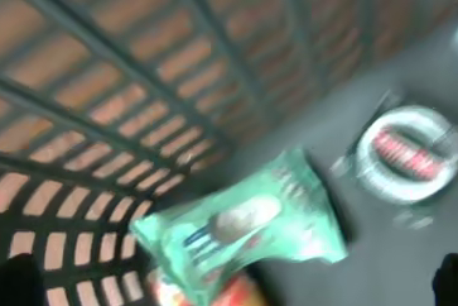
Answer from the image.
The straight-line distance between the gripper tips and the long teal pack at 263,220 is 15.9 cm.
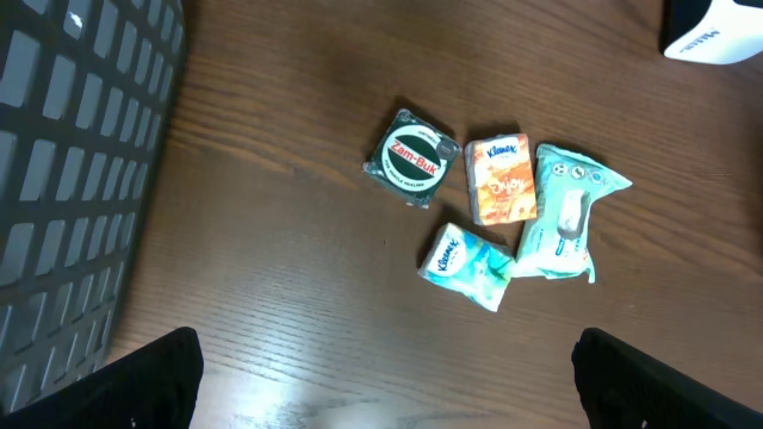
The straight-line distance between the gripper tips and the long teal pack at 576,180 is 29.9 cm.
